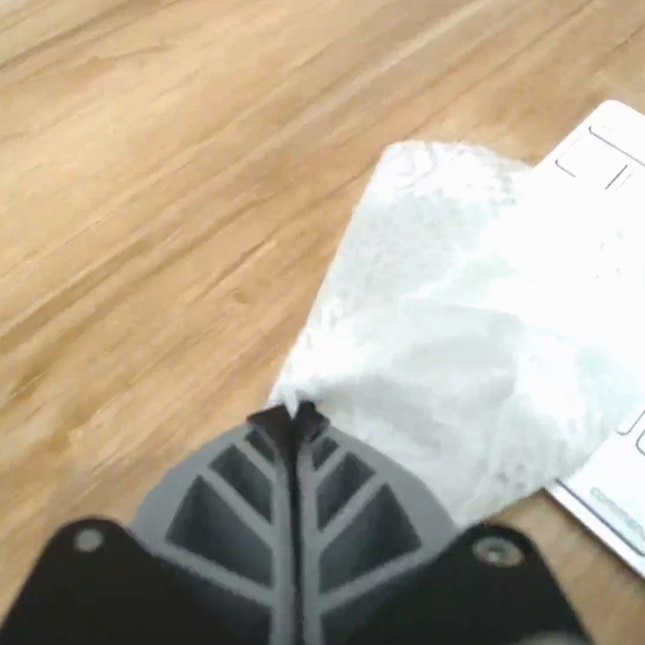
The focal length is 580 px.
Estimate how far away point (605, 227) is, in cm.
15.5
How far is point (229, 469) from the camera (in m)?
0.095
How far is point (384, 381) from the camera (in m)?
0.131
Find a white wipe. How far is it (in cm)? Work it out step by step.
Location: (492, 321)
Endpoints: (333, 259), (632, 410)
Size in the image = sqrt((632 - 333)^2 + (410 - 259)^2) = 335 px
Real size ≈ 8.2 cm
Distance = focal length * real size / size in the image = 580 * 8.2 / 335 = 14.2 cm
